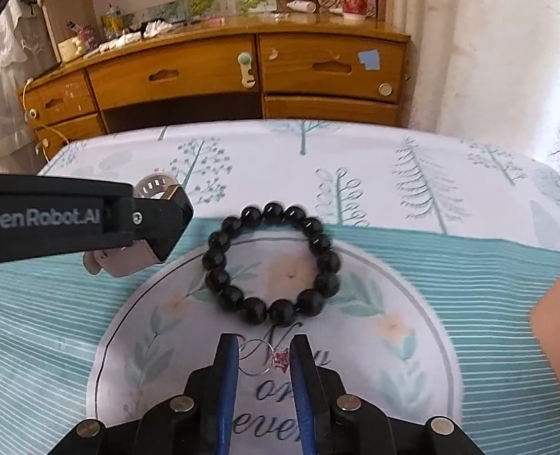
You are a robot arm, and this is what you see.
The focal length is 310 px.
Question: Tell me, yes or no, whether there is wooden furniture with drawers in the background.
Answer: Yes, there is wooden furniture with drawers in the background.

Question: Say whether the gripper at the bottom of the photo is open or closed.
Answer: It is mostly closed, with a small gap between its fingertips.

Question: What distance is there between the cloth seen at column 425, row 277 and the surface at column 268, row 226? Reply in plain English.
Answer: Roughly 3.8 inches in a straight line.

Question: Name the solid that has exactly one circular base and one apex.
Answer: A cone

Question: Checking: how far is the cloth seen at column 425, row 277 from my camera right now? Reply in plain English.
Answer: The camera is 6.4 inches from the cloth seen at column 425, row 277.

Question: which one is more distant the surface at column 268, row 226 or the surface at column 489, row 437
Reply in plain English.
Answer: That's the surface at column 268, row 226.

Question: Has the surface at column 240, row 49 got more than 65 inches of space between it and the camera?
Answer: No

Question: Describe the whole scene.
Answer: A loop of black beads sits above a white and teal patterned tablecloth, with the dark fingers of a gripper at the bottom and a thin ring with a pink gem at their tips. Another dark gripper part with lettering on it reaches in from the left. Behind the table are wooden drawers and a pale curtain.

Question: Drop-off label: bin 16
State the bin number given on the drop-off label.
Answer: Bin 16

